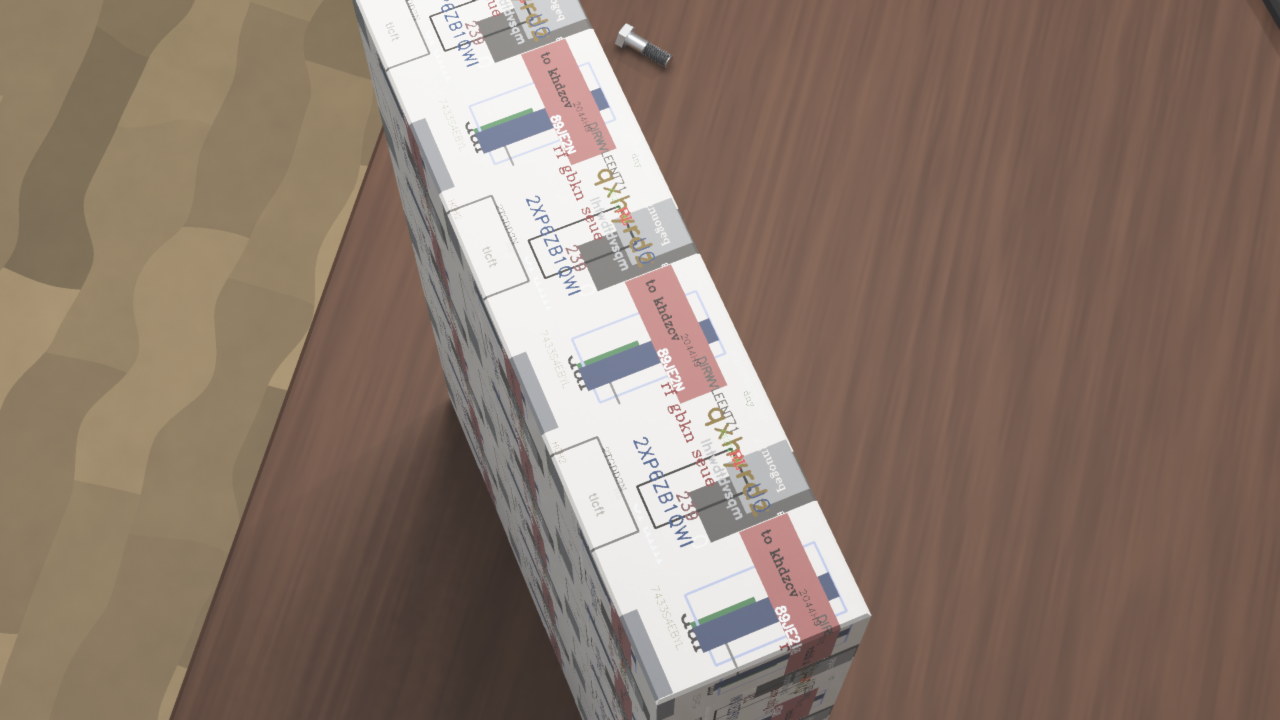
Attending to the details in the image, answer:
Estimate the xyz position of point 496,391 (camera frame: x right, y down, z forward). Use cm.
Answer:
(-3.8, 0.8, 53.8)

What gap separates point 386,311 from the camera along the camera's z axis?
2.588ft

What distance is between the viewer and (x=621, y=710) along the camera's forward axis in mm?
537

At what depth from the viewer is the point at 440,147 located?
1.591 feet

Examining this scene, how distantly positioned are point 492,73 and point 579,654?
0.657ft

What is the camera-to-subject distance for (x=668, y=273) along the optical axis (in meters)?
0.473

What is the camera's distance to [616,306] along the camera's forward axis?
0.470 m

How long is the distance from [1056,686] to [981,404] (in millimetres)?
111

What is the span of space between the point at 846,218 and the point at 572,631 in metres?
0.263

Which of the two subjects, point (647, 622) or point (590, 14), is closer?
point (647, 622)

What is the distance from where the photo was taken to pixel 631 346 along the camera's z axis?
0.466 meters

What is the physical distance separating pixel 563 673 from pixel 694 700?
29.2 centimetres

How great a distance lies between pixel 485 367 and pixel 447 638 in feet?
0.730

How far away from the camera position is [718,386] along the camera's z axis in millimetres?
462

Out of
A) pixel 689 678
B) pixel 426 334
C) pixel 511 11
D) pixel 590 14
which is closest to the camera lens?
pixel 689 678

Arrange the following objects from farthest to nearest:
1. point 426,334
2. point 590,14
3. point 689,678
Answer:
point 590,14
point 426,334
point 689,678

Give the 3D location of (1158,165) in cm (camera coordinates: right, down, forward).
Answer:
(20.8, -7.8, 81.3)

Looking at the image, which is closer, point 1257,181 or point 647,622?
point 647,622

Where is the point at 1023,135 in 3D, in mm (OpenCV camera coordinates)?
(155, -91, 818)

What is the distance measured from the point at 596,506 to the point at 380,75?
13.5 cm

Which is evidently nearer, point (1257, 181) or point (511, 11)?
point (511, 11)

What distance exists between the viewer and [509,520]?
0.701m

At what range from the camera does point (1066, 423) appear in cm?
77.2
